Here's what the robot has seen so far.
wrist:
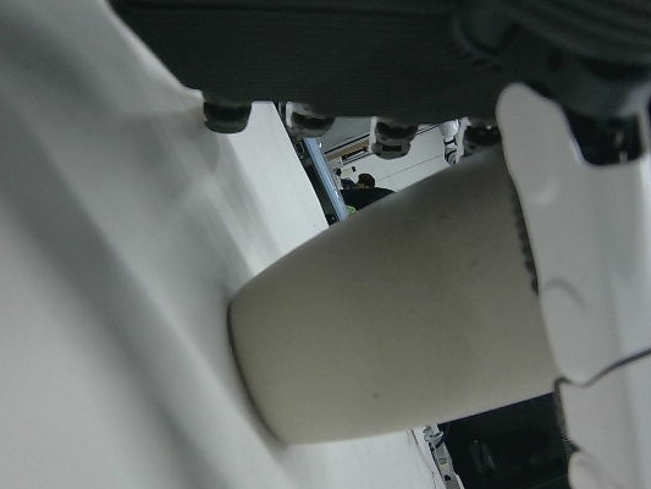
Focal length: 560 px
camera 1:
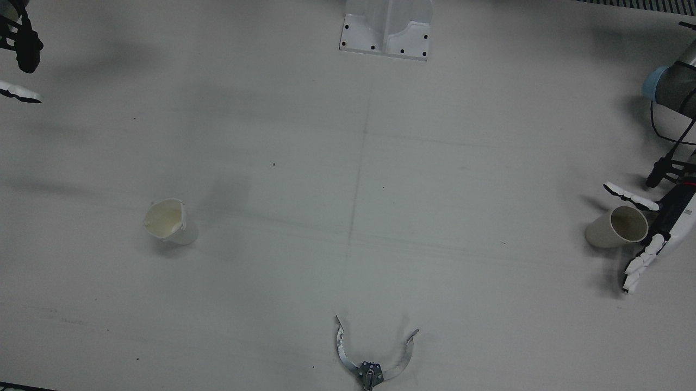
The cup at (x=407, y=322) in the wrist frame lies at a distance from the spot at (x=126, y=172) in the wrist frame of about 3.1 in.
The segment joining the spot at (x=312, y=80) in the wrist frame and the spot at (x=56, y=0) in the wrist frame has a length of 3.4 in.
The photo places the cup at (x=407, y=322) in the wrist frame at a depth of 5.2 in.
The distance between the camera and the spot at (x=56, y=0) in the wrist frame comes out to 5.6 in.
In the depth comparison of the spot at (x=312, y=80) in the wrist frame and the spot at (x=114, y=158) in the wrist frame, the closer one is the spot at (x=312, y=80) in the wrist frame.
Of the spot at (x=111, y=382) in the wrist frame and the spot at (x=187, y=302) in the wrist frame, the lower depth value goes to the spot at (x=111, y=382) in the wrist frame.
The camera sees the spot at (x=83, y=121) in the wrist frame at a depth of 5.1 in.
